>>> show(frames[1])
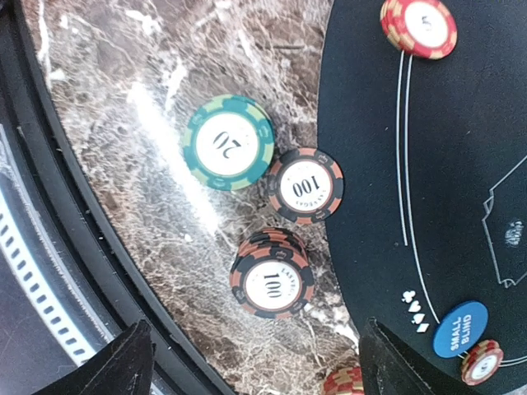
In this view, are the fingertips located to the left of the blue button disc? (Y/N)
Y
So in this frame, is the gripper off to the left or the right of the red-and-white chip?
left
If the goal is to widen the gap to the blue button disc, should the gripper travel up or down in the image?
up
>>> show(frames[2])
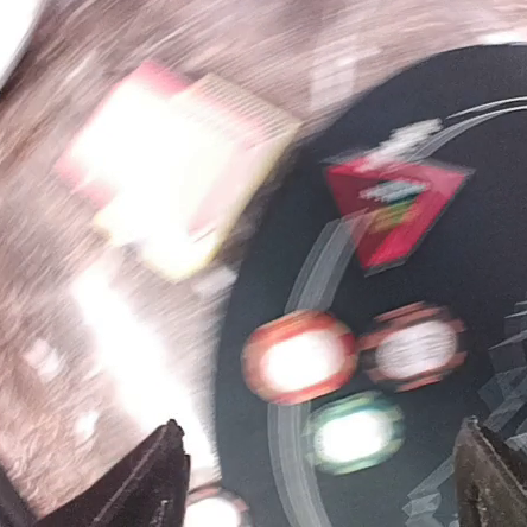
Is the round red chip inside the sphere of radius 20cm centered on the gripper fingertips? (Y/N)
Y
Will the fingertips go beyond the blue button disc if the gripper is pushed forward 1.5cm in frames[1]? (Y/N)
N
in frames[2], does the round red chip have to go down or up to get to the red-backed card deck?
up
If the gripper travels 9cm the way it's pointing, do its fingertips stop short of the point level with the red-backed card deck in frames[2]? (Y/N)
Y
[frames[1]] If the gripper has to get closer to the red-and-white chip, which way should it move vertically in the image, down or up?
down
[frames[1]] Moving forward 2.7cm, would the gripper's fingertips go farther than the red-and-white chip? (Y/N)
Y
